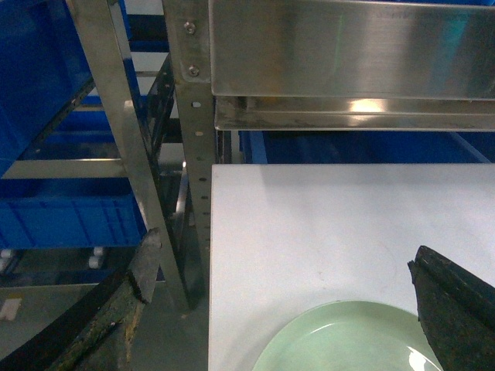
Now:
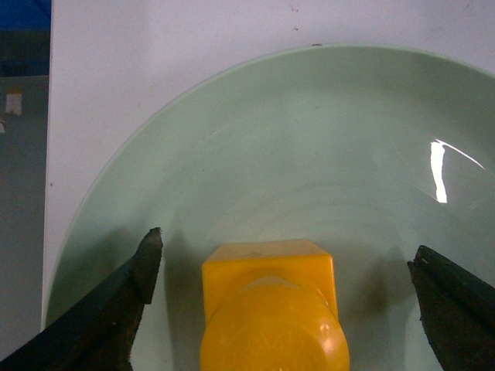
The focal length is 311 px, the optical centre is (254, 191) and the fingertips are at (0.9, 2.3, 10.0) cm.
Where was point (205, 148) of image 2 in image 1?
[293, 348]
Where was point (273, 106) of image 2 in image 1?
[322, 326]
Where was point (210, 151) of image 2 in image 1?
[295, 350]
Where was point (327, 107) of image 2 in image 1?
[343, 325]
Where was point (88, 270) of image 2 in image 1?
out of view
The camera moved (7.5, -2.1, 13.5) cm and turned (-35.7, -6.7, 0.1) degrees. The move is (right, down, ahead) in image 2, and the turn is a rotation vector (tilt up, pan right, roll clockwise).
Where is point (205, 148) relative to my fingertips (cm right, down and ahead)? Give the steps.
In image 1: (293, 348)
Lens distortion: small
Without the rotation = (293, 348) rotated by (35.7, 6.7, -0.1) degrees = (326, 143)
Disparity in x = 326 - 205 = 121 px
Pixels from centre = 326 - 254 = 72 px
Depth = (focal length · move right - pixels from centre · move ahead) / disparity = (311 · 7.5 - 72 · 13.5) / 121 = (2332.5 - 972) / 121 = 1360.5 / 121 = 11.2 cm
Right of the camera = (x - centre x) · depth / focal length = (205 - 254) · 11.2 / 311 = -1.8 cm
Down from the camera = (y - centre y) · depth / focal length = (148 - 191) · 11.2 / 311 = -1.5 cm
Offset = (right, down, depth) - fingertips = (-1.8, -1.5, 11.2) - (0.9, 2.3, 10.0) = (-2.7, -3.8, 1.2) cm
Would closing now pinch that exact spot? no
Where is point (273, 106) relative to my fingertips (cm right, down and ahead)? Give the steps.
In image 1: (322, 326)
Lens distortion: small
Without the rotation = (322, 326) rotated by (35.7, 6.7, -0.1) degrees = (357, 124)
Disparity in x = 357 - 273 = 84 px
Pixels from centre = 357 - 254 = 103 px
Depth = (focal length · move right - pixels from centre · move ahead) / disparity = (311 · 7.5 - 103 · 13.5) / 84 = (2332.5 - 1390.5) / 84 = 942 / 84 = 11.2 cm
Right of the camera = (x - centre x) · depth / focal length = (273 - 254) · 11.2 / 311 = 0.7 cm
Down from the camera = (y - centre y) · depth / focal length = (106 - 191) · 11.2 / 311 = -3.1 cm
Offset = (right, down, depth) - fingertips = (0.7, -3.1, 11.2) - (0.9, 2.3, 10.0) = (-0.2, -5.4, 1.2) cm
Would closing now pinch that exact spot? no
